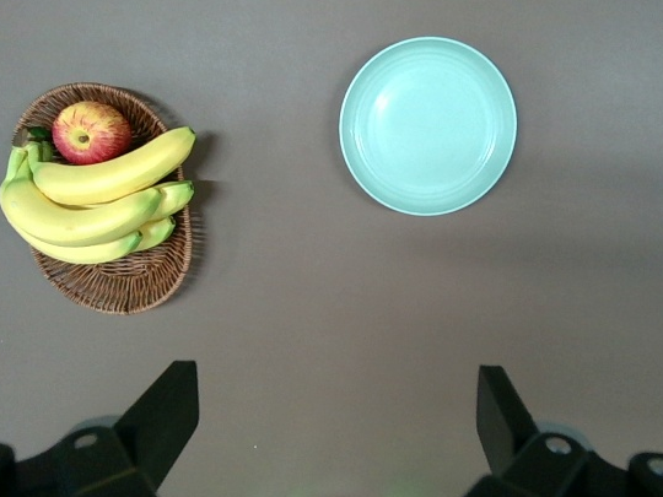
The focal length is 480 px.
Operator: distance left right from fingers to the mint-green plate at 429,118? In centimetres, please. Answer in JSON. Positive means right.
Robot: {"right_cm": 7.9}
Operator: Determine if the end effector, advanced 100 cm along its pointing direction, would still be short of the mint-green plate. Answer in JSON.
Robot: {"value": false}
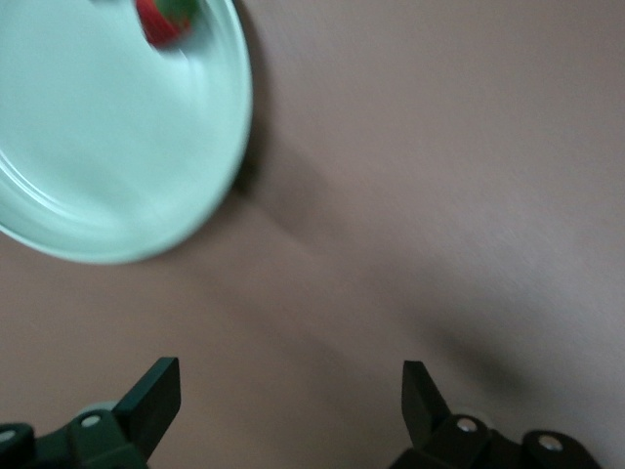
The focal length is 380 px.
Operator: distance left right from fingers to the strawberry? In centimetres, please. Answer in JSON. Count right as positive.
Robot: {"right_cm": -6.3}
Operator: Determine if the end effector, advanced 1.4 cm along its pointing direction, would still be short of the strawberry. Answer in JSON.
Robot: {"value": true}
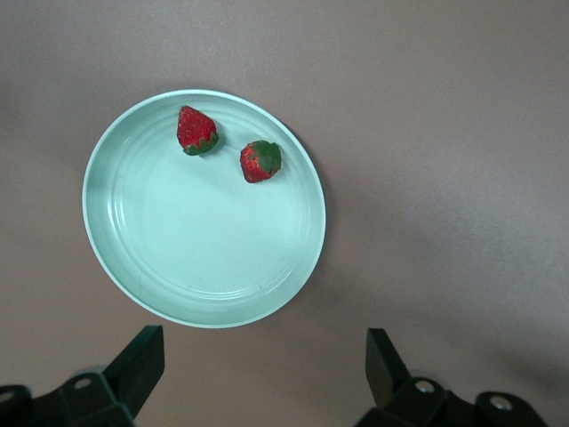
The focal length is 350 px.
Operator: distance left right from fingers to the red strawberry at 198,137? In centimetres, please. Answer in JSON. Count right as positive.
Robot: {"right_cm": -5.6}
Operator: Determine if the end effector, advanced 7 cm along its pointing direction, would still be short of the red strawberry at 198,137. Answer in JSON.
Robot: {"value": true}
